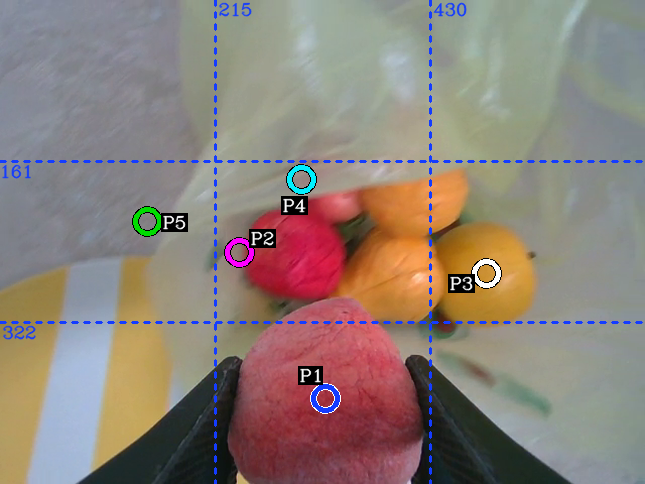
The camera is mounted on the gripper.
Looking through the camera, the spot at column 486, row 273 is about 265mm away.
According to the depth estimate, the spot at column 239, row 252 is 250mm from the camera.
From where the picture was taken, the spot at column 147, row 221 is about 270mm away.
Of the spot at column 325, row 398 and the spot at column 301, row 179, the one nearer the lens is the spot at column 325, row 398.
